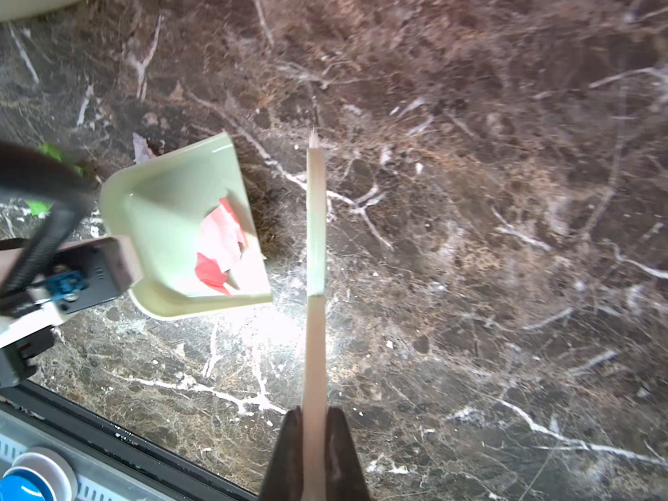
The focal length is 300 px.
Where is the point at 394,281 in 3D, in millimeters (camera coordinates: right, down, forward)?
(55, 28, 286)

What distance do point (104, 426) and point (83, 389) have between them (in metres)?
0.050

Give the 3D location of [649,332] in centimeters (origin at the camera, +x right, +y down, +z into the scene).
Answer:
(27.0, 6.6, 28.0)

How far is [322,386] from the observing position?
87 millimetres

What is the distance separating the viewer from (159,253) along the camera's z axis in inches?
10.46

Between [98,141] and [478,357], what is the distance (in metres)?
0.421

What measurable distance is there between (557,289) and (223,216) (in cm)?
29.7

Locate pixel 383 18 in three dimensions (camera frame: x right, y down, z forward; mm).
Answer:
(38, -176, 251)

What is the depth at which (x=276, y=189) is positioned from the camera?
0.916 ft

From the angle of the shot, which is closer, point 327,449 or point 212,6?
point 327,449

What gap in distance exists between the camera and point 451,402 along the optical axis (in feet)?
0.994

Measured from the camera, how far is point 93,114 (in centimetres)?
27.8

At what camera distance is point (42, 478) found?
324 mm

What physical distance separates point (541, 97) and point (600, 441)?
11.72 inches

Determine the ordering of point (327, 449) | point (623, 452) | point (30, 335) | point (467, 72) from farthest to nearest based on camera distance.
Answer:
point (623, 452)
point (467, 72)
point (30, 335)
point (327, 449)

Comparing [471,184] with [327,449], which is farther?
[471,184]

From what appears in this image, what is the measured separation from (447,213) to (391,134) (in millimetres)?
81

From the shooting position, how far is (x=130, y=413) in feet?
1.093

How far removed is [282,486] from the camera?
0.063 metres

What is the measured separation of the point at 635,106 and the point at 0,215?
0.606 m

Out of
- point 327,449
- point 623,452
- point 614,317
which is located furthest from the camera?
point 623,452

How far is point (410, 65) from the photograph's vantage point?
0.839ft
